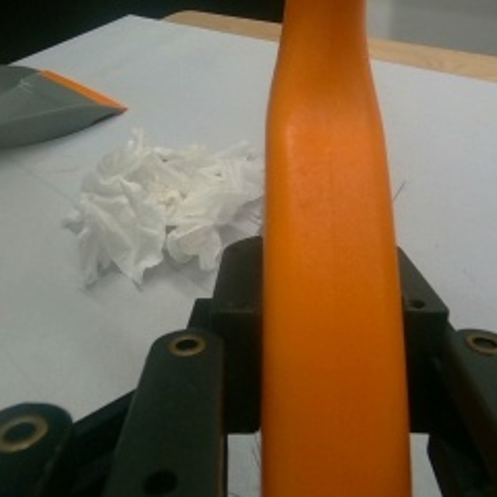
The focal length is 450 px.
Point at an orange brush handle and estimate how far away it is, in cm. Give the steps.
Pixel: (334, 357)
Opposite edges: (266, 248), (394, 248)
Size in pixels = 394 - 266 = 128 px
Real size ≈ 2.1 cm
Distance from the camera = focal length × real size / size in pixels = 450 × 2.1 / 128 = 7.4 cm
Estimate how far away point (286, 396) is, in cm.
6.8
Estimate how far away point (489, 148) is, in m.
0.309
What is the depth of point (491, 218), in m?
0.259
